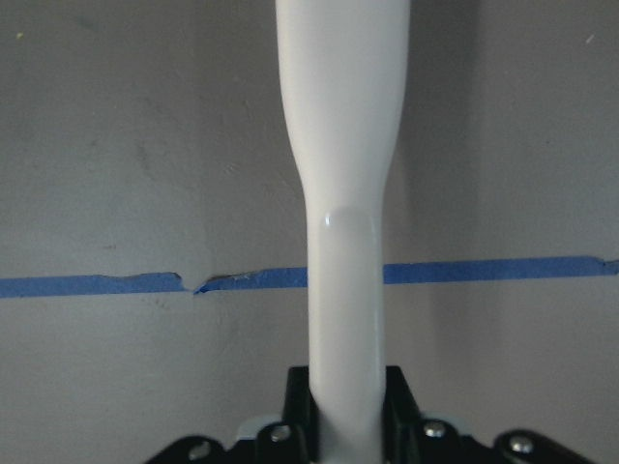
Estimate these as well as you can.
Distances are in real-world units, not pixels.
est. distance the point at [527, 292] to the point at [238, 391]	147 mm
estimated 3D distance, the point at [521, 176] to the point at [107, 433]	242 mm
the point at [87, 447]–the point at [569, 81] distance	292 mm
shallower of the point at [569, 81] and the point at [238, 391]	the point at [569, 81]
